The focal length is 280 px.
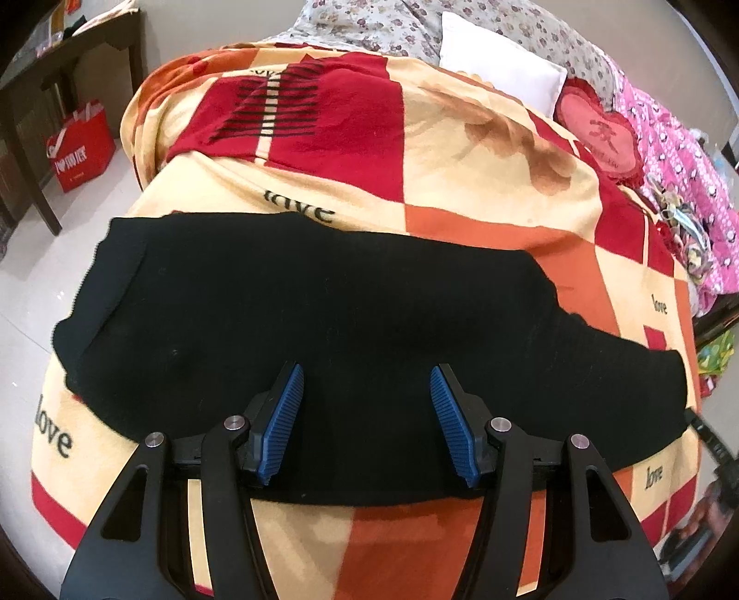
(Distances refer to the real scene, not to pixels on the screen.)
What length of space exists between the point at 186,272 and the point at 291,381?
0.08 m

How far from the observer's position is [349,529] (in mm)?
106

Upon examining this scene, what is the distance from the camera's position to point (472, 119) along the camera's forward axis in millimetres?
223

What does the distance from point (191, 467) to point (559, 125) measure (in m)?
0.66

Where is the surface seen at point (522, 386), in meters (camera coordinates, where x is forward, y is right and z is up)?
(0.130, 0.083, -0.045)

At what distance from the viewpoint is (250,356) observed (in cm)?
11.8

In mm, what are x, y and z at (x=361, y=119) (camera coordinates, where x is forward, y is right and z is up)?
(227, -4, 171)

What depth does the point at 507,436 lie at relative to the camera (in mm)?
69

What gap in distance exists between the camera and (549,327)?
146 millimetres

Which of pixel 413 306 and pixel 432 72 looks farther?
pixel 432 72

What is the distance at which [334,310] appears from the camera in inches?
5.14

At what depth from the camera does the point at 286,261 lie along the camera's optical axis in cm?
13.5

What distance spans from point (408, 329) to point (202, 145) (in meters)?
0.25

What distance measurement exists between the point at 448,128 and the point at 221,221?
21.8 centimetres

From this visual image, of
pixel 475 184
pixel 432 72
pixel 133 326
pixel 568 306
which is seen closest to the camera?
pixel 133 326

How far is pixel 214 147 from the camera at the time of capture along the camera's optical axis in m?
0.21

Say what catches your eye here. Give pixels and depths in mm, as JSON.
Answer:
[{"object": "black pants", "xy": [324, 314], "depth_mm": 130}, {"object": "bed", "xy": [462, 162], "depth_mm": 234}]

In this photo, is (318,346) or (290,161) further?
(290,161)
